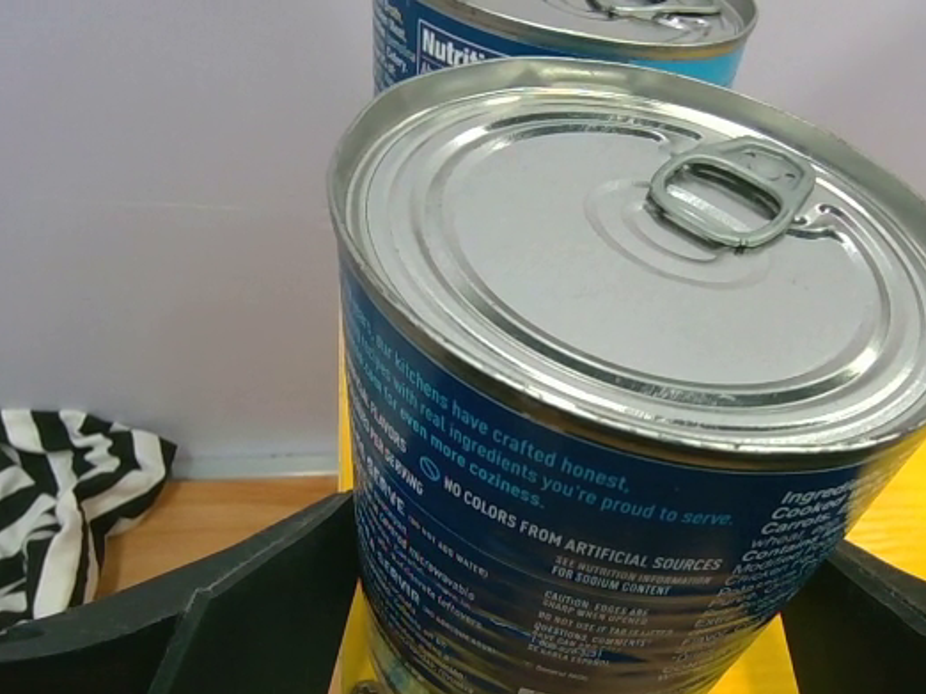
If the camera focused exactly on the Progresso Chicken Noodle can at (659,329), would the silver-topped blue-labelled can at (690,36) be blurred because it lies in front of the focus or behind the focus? behind the focus
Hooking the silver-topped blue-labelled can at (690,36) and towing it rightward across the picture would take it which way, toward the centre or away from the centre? away from the centre
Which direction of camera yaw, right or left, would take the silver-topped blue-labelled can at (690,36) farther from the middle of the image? left
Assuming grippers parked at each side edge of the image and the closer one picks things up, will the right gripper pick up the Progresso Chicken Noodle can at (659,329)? yes
